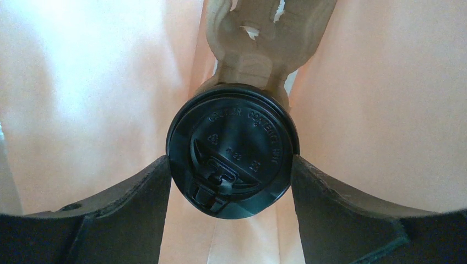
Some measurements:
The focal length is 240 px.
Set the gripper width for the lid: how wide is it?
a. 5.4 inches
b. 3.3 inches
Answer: b.
